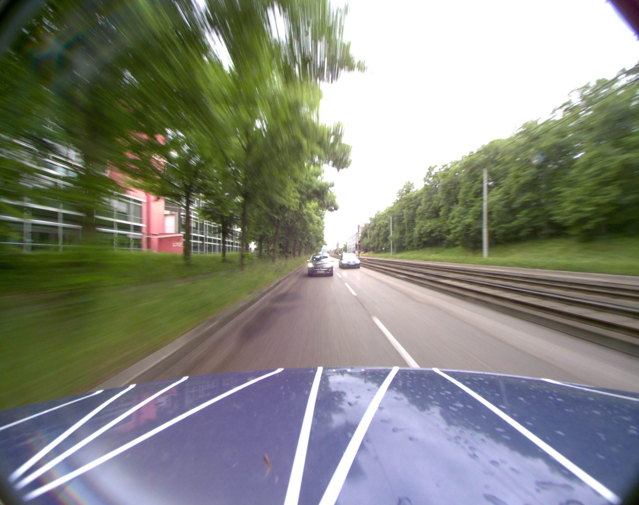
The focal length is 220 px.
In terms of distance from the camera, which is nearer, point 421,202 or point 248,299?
point 248,299

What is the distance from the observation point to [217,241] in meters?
57.3

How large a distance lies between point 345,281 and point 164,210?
43402mm

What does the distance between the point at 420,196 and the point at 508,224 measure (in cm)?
2726

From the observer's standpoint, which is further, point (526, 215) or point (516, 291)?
point (526, 215)

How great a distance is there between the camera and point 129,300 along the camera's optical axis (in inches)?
191

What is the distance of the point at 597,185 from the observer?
17630 mm

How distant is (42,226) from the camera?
2147 centimetres

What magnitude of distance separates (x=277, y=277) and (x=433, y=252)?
37.1 metres

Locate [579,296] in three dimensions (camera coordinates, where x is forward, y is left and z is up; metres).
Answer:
(7.65, -8.80, -1.39)

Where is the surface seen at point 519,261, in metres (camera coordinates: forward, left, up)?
(21.11, -18.70, -0.64)

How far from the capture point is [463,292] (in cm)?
823

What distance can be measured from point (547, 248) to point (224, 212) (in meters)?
30.7

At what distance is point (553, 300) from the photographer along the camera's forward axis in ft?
23.3

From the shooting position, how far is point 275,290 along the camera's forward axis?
9660 mm

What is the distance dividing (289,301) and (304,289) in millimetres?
2506

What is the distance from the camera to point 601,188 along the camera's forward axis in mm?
17291

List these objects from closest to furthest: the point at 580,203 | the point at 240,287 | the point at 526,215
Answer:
the point at 240,287, the point at 580,203, the point at 526,215

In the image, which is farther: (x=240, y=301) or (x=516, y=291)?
(x=516, y=291)

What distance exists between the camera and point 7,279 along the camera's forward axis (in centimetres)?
911

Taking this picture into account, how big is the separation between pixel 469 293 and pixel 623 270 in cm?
1459

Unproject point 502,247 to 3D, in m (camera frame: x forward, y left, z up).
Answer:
(27.33, -22.13, 0.89)

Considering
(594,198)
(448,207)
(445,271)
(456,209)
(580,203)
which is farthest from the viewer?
(448,207)
